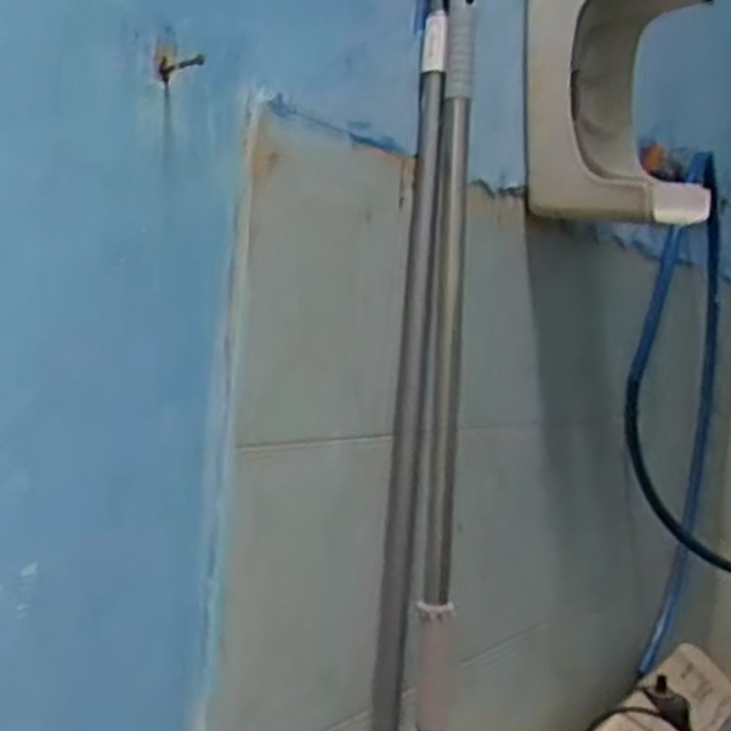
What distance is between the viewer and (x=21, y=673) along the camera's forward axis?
0.575 m

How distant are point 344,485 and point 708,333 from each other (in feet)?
3.407

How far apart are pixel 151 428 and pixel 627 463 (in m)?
0.946

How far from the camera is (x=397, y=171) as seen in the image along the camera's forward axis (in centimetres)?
85.8

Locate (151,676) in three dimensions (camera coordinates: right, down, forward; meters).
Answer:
(-0.145, 0.211, 0.661)

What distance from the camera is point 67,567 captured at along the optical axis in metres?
0.595

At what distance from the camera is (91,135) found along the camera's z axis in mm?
586

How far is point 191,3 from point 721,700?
1.314 meters

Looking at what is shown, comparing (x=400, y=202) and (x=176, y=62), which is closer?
(x=176, y=62)

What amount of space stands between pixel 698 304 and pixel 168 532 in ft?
4.018

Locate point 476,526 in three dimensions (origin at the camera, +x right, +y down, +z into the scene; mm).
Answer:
(128, 186, 1129)

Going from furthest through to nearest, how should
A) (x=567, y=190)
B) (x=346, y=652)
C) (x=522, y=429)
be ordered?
(x=522, y=429) > (x=567, y=190) > (x=346, y=652)

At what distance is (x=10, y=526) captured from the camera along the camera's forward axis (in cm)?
56.2

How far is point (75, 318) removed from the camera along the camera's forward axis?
0.590 meters

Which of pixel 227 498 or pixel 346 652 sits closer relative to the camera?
pixel 227 498

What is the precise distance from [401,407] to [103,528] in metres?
0.336

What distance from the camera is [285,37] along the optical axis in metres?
0.723

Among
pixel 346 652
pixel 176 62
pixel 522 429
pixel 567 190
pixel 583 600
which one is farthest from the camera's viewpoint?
pixel 583 600

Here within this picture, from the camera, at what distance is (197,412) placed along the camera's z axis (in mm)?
676

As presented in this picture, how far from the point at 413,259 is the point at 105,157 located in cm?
34.4

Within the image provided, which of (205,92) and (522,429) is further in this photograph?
(522,429)

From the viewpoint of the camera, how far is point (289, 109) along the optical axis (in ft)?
2.369

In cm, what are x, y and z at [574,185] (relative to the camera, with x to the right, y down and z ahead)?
(22.3, -19.2, 103.4)
